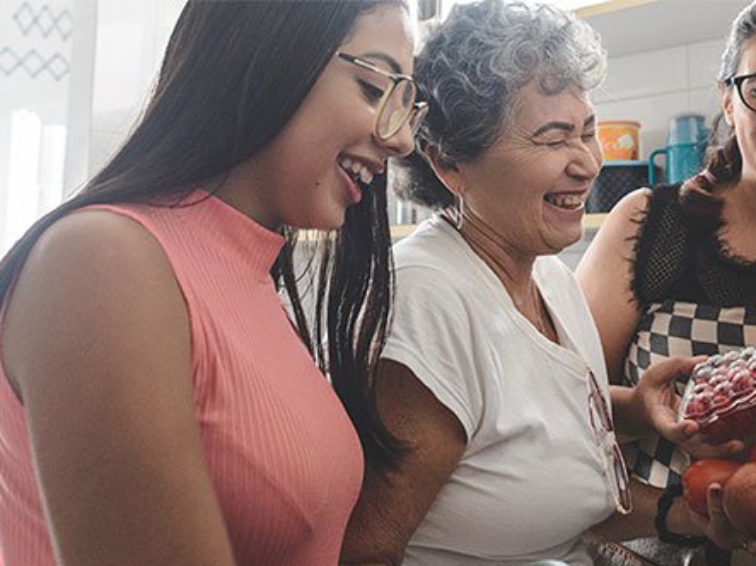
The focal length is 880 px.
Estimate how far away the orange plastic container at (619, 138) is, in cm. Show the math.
Edges: (597, 136), (640, 136)
Actual span parallel to the image plane ≈ 7.8 cm
Span in the image = 640 − 597 = 43 px
Depth = focal length × actual span / span in the image = 880 × 7.8 / 43 = 159.6 cm
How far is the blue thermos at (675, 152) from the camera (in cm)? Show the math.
Edges: (679, 114), (679, 183)
Actual span parallel to the image plane ≈ 12.6 cm
Span in the image = 183 − 114 = 69 px
Depth = focal length × actual span / span in the image = 880 × 12.6 / 69 = 160.7 cm
